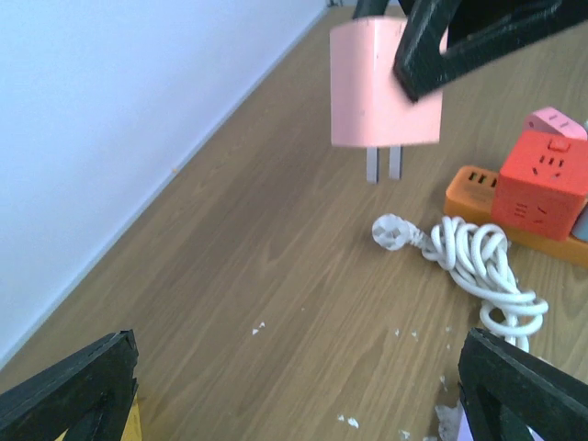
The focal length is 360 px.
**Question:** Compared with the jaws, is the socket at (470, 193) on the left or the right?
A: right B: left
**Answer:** A

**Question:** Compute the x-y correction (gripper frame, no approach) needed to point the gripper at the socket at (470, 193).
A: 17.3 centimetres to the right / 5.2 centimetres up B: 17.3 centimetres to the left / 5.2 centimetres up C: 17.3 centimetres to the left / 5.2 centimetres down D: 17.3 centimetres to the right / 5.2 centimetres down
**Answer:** D

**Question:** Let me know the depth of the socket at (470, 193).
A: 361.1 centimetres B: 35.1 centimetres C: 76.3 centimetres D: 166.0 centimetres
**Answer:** B

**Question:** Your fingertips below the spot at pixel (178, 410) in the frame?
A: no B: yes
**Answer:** A

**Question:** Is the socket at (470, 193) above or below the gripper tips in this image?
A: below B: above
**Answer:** B

